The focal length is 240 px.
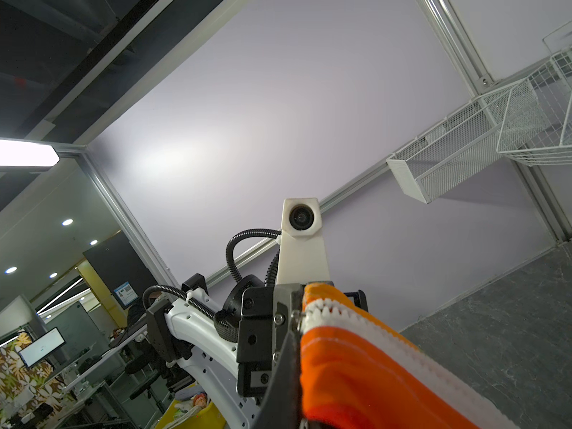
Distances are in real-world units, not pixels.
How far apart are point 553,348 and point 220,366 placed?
572 mm

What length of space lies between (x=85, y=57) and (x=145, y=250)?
1.90m

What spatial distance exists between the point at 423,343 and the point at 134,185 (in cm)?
89.4

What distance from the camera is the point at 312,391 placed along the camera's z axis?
0.211 feet

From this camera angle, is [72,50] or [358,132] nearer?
[358,132]

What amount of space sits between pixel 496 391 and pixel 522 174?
1.620 ft

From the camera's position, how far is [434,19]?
0.55 m

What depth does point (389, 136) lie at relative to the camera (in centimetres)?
61.9

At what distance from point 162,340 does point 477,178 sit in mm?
784

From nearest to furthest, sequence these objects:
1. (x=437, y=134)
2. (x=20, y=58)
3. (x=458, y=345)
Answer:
(x=458, y=345) < (x=437, y=134) < (x=20, y=58)

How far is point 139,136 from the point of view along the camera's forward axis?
73.9cm

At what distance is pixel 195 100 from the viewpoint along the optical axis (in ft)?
2.28

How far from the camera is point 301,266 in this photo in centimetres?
20.6

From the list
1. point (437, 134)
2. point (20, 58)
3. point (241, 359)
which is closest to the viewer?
point (241, 359)

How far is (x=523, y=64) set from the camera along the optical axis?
17.32 inches

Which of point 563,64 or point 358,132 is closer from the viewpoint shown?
point 563,64

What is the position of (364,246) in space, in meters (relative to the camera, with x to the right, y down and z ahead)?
(0.227, 0.084, 0.679)

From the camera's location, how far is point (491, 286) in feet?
1.86

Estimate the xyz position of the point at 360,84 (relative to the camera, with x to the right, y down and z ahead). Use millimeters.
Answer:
(198, -321, 613)

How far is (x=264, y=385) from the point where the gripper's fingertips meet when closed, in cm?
10.1

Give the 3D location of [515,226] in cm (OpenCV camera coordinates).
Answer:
(61.7, 2.9, 60.3)

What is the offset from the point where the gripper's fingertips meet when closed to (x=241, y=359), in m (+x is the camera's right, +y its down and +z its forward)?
(-0.037, 0.049, 0.081)

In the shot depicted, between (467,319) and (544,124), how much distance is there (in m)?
0.41

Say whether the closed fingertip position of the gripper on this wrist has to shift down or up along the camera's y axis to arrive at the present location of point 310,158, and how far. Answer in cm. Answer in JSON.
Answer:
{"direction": "up", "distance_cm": 19.4}

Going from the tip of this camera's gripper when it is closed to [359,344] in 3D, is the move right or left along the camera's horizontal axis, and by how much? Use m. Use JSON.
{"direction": "right", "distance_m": 0.017}

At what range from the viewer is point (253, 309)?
7.30 inches

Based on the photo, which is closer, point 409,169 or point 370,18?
point 409,169
